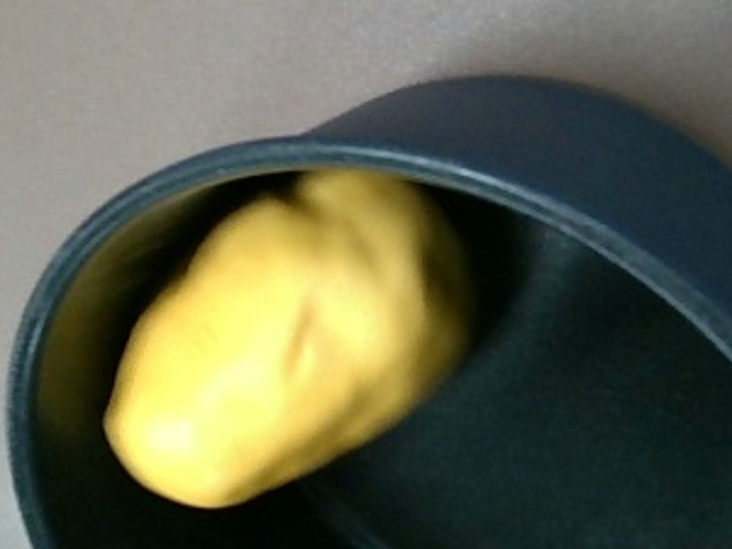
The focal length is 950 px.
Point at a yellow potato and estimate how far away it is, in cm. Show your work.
Pixel: (318, 315)
Edge pixels: (110, 440), (454, 234)
Size in the image = √((454 − 110)² + (440 − 234)²) = 401 px
Physical size ≈ 8.3 cm
Distance = focal length × physical size / size in the image = 950 × 8.3 / 401 = 19.7 cm
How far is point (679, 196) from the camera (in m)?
0.17
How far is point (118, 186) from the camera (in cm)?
26.5
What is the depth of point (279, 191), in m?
0.18
